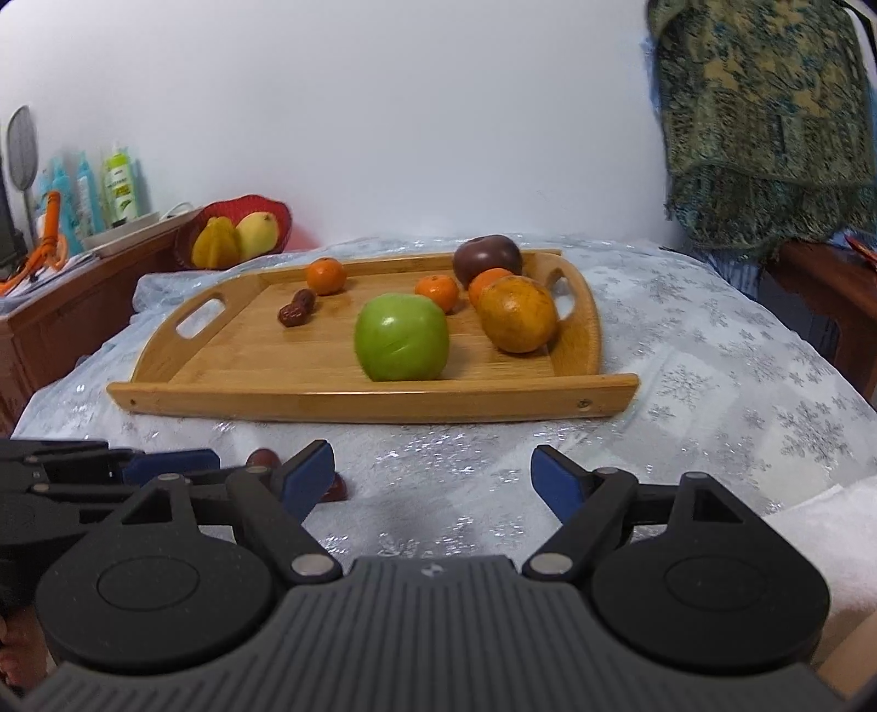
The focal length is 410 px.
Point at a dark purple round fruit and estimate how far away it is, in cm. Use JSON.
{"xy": [476, 256], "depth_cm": 35.9}
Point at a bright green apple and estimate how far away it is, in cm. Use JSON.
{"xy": [400, 337], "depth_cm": 22.5}
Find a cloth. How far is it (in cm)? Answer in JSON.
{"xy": [735, 398], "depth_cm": 22.0}
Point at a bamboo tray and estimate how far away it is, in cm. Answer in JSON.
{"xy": [245, 367], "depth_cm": 29.9}
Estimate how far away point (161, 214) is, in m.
0.771
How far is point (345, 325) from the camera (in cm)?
34.4
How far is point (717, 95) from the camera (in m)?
0.447
